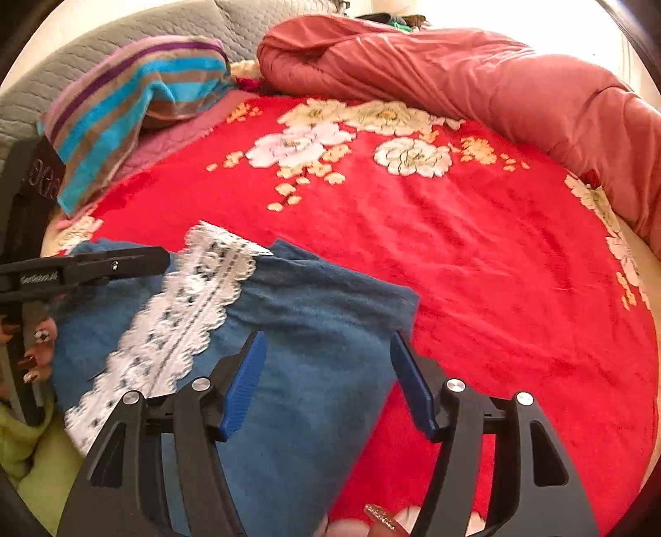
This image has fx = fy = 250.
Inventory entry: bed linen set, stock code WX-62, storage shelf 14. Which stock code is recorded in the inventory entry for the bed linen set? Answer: The recorded stock code is WX-62.
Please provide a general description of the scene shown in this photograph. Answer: The photograph shows a bed covered with a red, floral-patterned blanket, on which lies a folded blue cloth with white lace trim. A striped cushion and a bundled pink cover rest toward the back. A black gripper with blue-lined fingertips is in the foreground, and part of another black gripping device held by a person is visible at the left.
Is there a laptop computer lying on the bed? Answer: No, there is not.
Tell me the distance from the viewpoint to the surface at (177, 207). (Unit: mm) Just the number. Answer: 280
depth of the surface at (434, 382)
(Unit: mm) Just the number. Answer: 76
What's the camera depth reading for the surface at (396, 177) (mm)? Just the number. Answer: 270
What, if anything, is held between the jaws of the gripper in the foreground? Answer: Nothing; the jaws are open.
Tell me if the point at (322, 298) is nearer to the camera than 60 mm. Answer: No.
